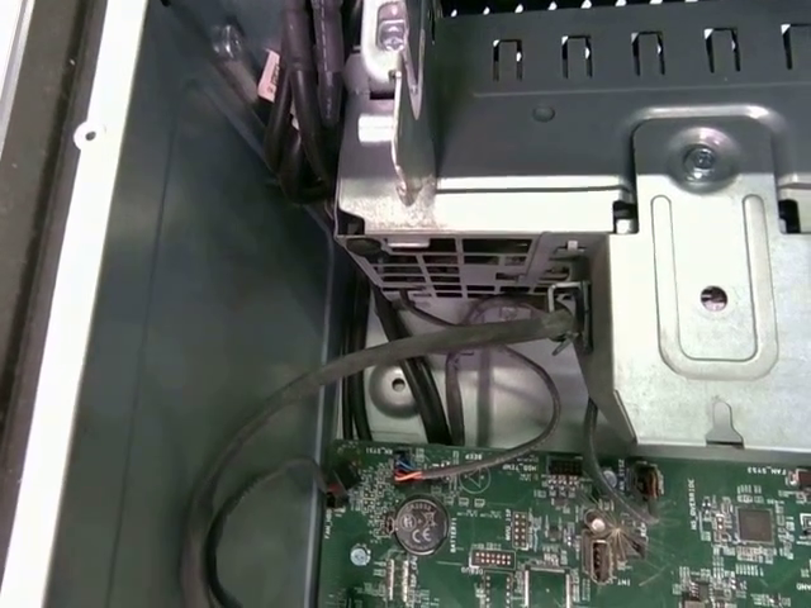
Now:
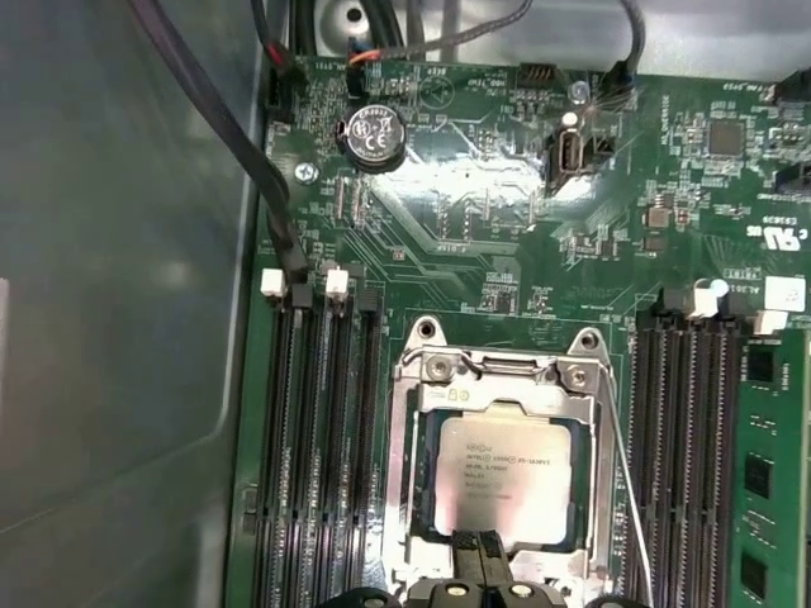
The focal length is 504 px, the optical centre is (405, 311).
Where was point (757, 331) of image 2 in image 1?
out of view
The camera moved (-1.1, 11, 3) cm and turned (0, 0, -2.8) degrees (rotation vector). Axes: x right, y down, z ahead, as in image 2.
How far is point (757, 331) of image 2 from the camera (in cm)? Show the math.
Match in image 1: out of view, so can't triangulate
Depth ≈ 15.7 cm
